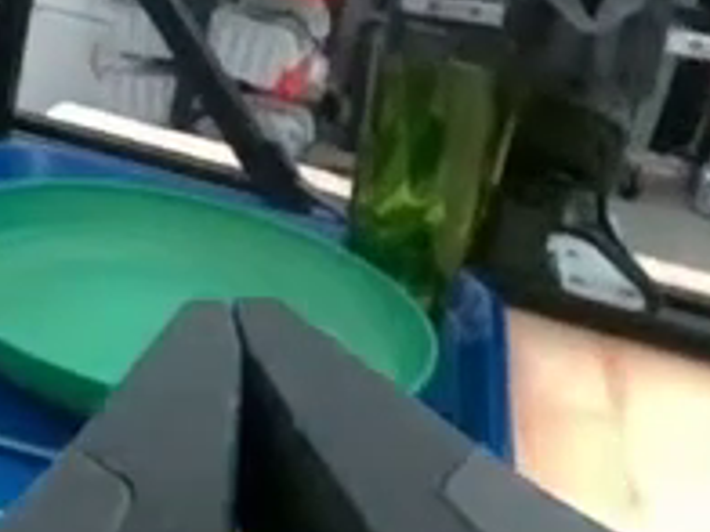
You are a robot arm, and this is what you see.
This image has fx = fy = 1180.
<question>Which sits in front relative to the camera, the spot at column 67, row 305 or the spot at column 67, row 70?</question>
<answer>spot at column 67, row 305</answer>
<question>Kindly provide the distance between the spot at column 327, row 486 and the spot at column 675, row 298. (in mm) No need to be exact.</question>
<answer>748</answer>
<question>dist the spot at column 67, row 70 to the spot at column 599, row 407? (in mm) No need to be exact.</question>
<answer>2766</answer>
<question>Is the spot at column 327, row 486 less than 200mm out from the lens? (Y/N)</question>
<answer>Y.</answer>
<question>What is the distance between the camera and the spot at column 211, row 168? (in mm) No need to be exact.</question>
<answer>822</answer>
<question>Figure out whether the spot at column 675, row 298 or the spot at column 389, row 179 is nearer the camera.</question>
<answer>spot at column 389, row 179</answer>
<question>At what distance from the camera does the spot at column 599, row 407 appear? (in mm) No need to be exact.</question>
<answer>650</answer>
<question>What's the spatial distance between the spot at column 389, row 179 and the spot at column 67, row 305? (in mm) No need to be exact.</question>
<answer>184</answer>
